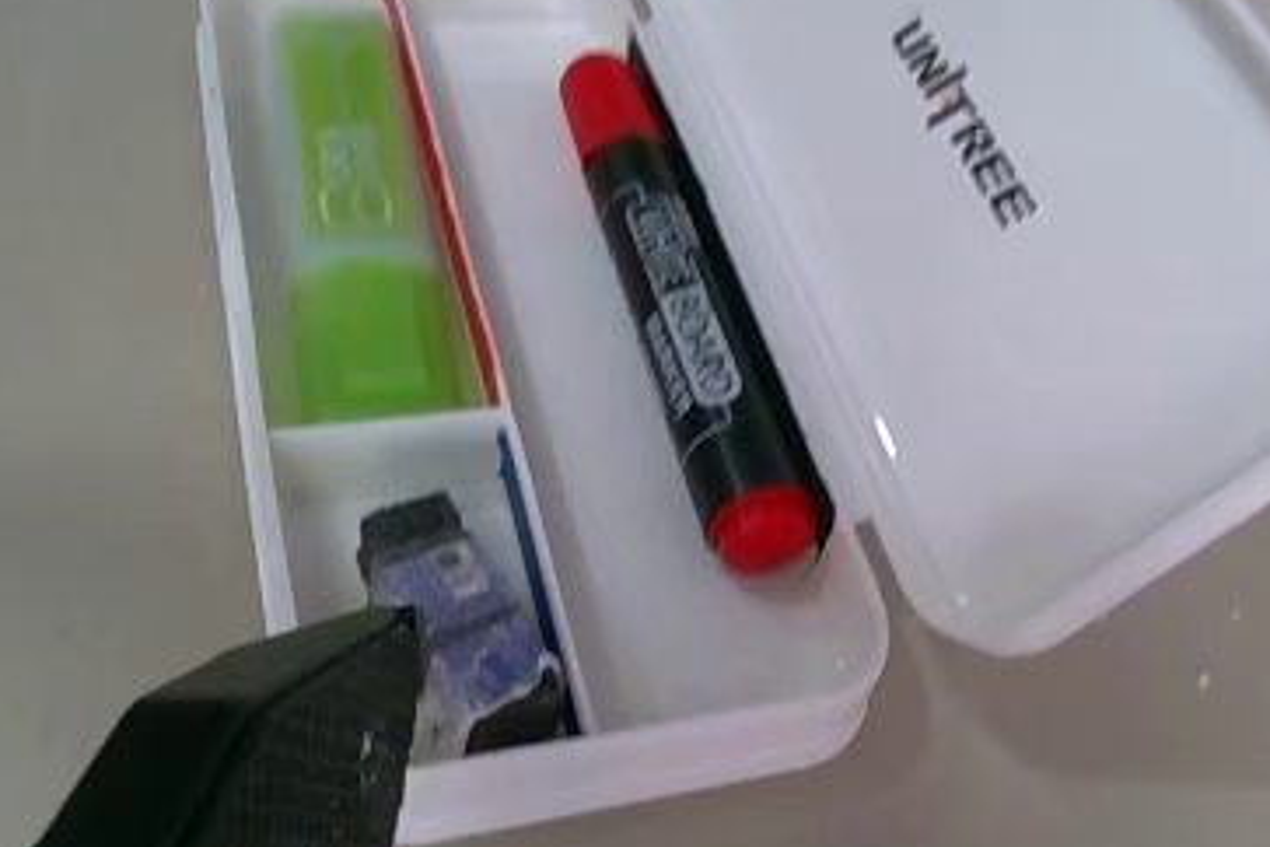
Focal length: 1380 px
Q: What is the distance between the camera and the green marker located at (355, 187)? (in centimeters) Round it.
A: Around 25cm.
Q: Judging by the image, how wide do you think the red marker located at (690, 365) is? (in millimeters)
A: 19mm or so.
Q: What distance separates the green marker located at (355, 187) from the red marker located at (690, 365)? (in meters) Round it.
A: 0.07m
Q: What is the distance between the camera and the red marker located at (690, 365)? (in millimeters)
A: It's 234mm away.
